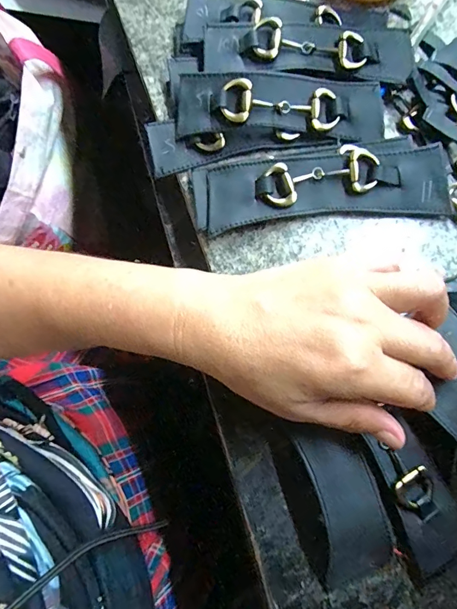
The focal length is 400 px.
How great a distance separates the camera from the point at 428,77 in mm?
271

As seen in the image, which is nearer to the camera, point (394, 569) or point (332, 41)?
point (394, 569)

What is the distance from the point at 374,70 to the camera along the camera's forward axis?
10.31 inches

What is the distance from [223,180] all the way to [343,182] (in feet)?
0.25

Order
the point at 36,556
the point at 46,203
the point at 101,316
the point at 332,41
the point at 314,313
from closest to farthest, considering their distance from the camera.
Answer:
the point at 314,313, the point at 101,316, the point at 36,556, the point at 332,41, the point at 46,203

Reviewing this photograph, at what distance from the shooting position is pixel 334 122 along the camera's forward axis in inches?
10.13

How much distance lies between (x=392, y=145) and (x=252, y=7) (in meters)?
0.13

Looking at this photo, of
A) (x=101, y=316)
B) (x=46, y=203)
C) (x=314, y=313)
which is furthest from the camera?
(x=46, y=203)

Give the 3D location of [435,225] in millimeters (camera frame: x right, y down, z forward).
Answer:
(133, -51, 258)

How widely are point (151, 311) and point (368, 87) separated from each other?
200mm

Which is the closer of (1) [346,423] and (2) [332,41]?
(1) [346,423]

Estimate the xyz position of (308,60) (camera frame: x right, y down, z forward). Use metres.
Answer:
(0.052, -0.159, 0.261)

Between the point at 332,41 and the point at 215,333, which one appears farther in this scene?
the point at 332,41

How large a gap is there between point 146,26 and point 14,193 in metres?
0.17

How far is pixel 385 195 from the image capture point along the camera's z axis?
25.3cm

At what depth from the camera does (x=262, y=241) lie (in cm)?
25.4

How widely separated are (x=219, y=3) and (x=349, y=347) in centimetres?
24.6

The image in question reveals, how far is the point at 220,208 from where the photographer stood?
0.25 m

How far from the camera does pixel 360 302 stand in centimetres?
19.1

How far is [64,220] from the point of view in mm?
413

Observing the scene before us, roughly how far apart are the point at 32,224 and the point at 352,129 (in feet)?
0.94

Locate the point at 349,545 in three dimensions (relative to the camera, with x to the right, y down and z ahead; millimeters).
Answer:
(67, 134, 223)

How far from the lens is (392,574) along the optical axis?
231 millimetres
